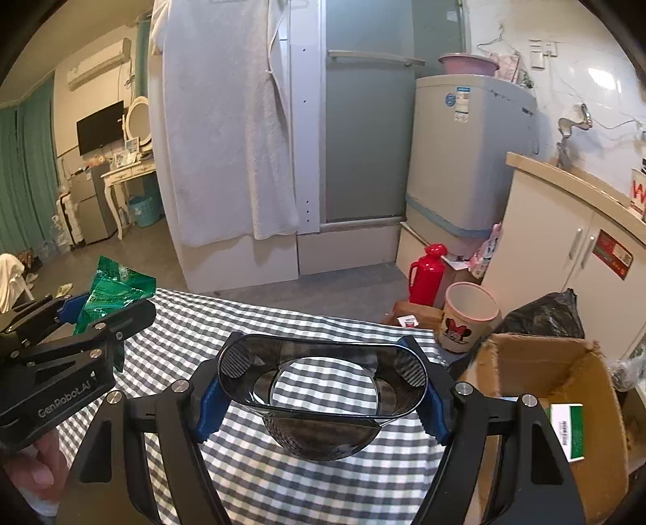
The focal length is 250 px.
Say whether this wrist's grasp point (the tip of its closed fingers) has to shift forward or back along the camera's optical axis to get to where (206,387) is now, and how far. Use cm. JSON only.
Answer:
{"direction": "back", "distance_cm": 5.8}

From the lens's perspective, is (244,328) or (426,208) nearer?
(244,328)

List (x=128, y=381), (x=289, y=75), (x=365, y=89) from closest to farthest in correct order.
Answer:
(x=128, y=381) → (x=289, y=75) → (x=365, y=89)

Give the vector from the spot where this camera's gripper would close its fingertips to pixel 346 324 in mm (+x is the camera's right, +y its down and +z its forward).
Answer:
(36, 48, 261)

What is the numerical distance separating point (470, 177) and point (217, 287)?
1292 mm

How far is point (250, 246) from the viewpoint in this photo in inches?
45.94

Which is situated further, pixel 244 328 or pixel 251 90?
pixel 251 90

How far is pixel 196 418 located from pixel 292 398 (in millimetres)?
250

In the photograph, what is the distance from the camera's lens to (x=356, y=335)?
0.364 meters

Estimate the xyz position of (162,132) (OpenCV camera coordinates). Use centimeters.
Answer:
(-64.9, -56.1, 73.6)

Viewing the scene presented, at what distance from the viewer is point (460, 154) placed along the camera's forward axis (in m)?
0.764

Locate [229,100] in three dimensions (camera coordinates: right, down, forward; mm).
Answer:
(-364, -661, 753)

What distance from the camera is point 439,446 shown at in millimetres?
212

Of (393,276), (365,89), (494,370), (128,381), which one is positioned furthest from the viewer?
(393,276)

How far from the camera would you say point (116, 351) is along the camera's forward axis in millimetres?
100

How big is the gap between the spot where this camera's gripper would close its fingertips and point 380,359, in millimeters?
42

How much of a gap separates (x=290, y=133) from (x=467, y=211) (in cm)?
79.2

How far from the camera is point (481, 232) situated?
87.6 centimetres

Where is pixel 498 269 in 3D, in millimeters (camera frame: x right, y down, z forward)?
(692, -7, 807)

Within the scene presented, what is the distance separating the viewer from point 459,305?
0.890 metres

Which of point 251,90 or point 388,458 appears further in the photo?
point 251,90

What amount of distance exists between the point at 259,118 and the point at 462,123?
2.543ft

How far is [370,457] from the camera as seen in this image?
0.707 ft

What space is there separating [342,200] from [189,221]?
74.0 centimetres

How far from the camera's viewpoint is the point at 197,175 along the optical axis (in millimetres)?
872

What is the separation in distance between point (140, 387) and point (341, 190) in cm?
114.0

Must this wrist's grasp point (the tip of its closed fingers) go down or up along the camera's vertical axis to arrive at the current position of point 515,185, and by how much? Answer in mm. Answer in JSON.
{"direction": "up", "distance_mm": 341}
